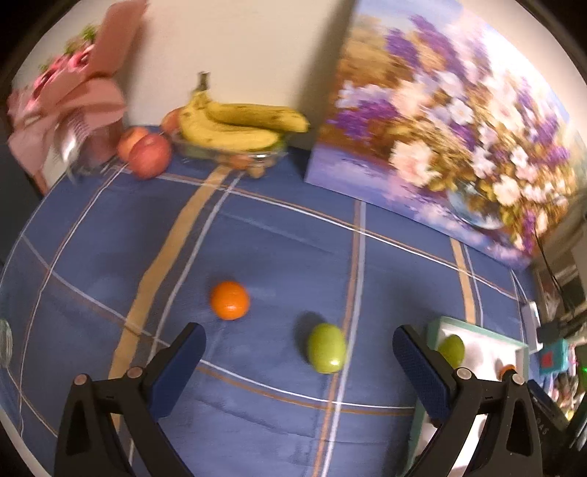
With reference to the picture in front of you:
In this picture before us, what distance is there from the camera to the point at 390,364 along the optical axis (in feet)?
0.729

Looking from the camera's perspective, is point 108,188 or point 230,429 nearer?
point 230,429

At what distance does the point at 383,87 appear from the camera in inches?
8.58

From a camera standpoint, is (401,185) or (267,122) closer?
(267,122)

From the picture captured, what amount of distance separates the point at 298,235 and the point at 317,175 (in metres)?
0.113

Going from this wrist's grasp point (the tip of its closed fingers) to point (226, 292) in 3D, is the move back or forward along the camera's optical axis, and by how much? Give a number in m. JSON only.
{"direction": "forward", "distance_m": 0.073}

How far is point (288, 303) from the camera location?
9.43 inches

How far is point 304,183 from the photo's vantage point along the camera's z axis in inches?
13.48

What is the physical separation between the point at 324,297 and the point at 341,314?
1.08 inches

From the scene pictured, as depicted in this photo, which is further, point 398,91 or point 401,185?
point 401,185

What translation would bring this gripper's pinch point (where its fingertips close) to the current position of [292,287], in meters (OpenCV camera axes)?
(-0.005, -0.002, 0.118)

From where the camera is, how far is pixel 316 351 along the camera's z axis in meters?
0.193

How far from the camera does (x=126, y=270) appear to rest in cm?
21.6

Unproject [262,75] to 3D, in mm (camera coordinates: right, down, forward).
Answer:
(-57, -301, 278)

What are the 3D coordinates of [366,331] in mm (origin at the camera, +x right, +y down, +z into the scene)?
(79, 84, 238)

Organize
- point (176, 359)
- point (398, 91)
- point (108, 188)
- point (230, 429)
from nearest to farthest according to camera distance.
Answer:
point (176, 359), point (230, 429), point (398, 91), point (108, 188)

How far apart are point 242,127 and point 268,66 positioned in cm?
11.9

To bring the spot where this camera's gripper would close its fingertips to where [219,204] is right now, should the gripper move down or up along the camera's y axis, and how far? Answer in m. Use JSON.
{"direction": "up", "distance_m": 0.108}

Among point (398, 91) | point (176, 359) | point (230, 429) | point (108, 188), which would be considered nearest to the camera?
point (176, 359)

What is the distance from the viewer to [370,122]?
0.845 feet

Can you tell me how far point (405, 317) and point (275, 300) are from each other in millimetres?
163

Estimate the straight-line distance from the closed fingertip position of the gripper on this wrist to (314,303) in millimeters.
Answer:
116

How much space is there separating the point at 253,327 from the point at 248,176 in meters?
0.228

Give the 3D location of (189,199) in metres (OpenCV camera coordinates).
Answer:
(-0.151, -0.082, 0.285)

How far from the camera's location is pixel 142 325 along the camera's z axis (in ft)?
0.629

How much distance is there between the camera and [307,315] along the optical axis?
0.236 m

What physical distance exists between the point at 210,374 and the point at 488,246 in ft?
1.728
